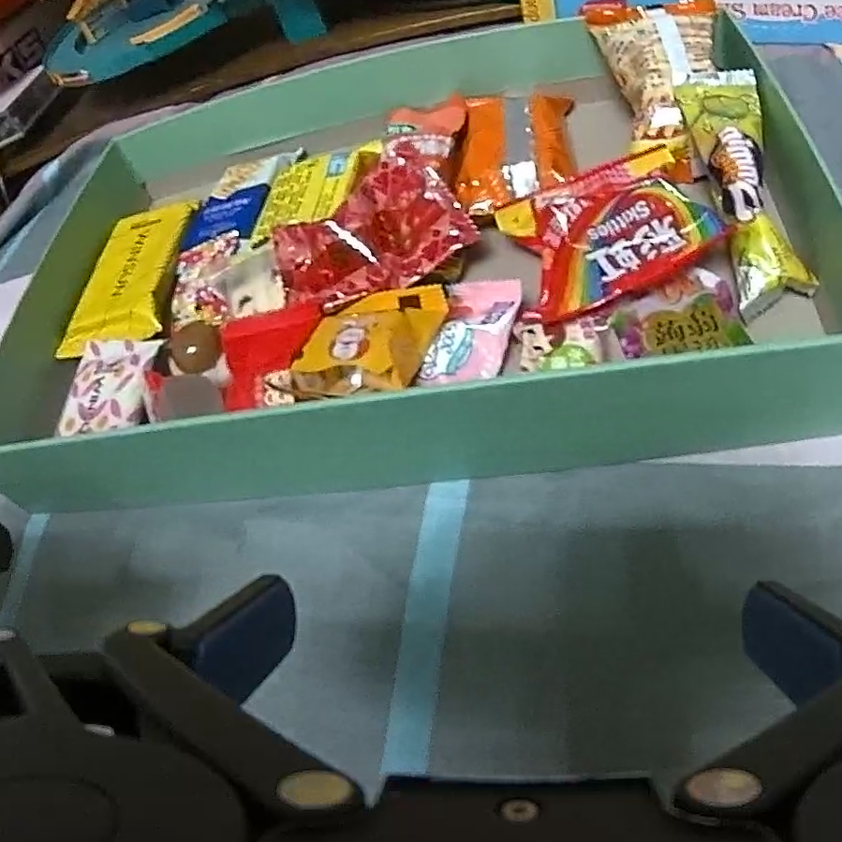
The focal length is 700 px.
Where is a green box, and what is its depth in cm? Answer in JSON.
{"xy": [815, 385], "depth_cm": 20.5}
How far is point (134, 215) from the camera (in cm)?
38.2
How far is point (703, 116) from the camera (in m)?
0.271
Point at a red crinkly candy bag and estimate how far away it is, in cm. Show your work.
Position in the image: (404, 220)
Edges: (287, 291), (445, 181)
Size in pixels = √((445 − 287)² + (291 − 181)²) = 193 px
Real size ≈ 8.1 cm
Depth = focal length × real size / size in pixels = 700 × 8.1 / 193 = 29.4 cm
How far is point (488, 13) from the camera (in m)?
0.436
